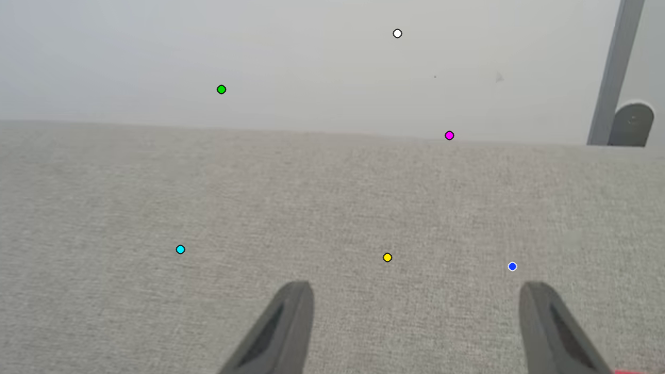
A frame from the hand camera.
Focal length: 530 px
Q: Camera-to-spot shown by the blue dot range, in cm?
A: 26.7
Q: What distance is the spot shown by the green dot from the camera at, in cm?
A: 61.5
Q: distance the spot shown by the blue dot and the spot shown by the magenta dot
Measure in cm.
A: 32.3
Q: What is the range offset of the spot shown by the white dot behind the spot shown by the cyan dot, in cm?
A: 21.4
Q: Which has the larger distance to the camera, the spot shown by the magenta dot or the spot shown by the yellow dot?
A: spot shown by the magenta dot
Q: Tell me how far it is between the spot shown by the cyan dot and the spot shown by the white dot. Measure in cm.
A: 31.9
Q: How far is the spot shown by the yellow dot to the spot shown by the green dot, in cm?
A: 39.2
